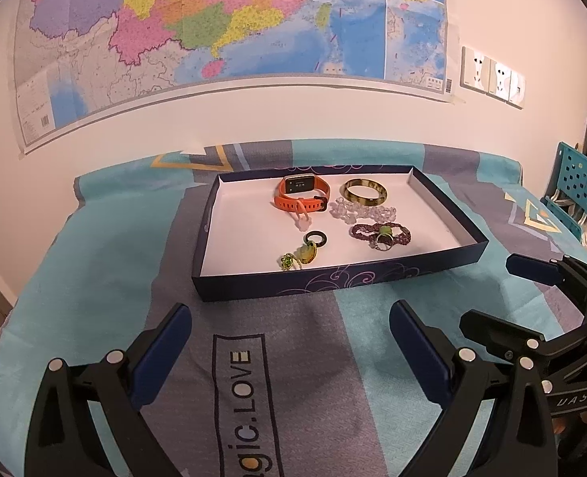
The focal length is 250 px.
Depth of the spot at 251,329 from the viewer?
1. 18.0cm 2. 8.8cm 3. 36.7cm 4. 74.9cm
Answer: 1
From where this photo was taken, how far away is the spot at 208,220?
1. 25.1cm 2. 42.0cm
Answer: 1
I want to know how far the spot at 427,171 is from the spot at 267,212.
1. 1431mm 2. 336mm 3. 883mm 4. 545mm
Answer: 2
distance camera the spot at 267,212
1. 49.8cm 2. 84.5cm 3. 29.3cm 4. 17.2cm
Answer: 3
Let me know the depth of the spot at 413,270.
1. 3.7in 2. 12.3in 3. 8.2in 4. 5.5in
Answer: 3
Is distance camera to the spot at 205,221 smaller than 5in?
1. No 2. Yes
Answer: 1
